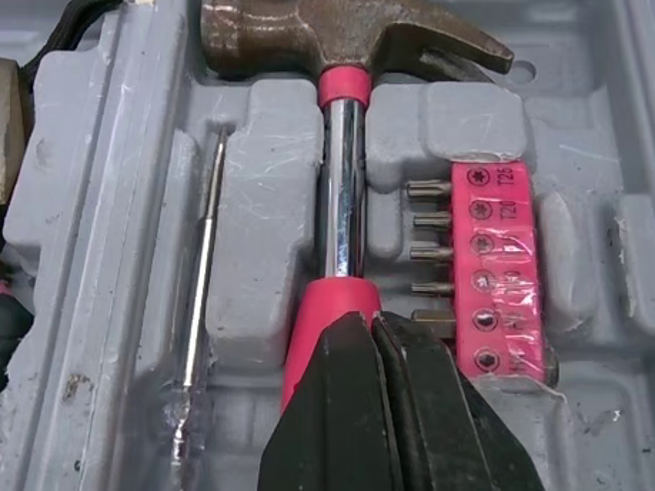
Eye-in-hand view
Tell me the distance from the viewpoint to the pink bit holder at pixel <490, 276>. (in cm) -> approximately 11cm
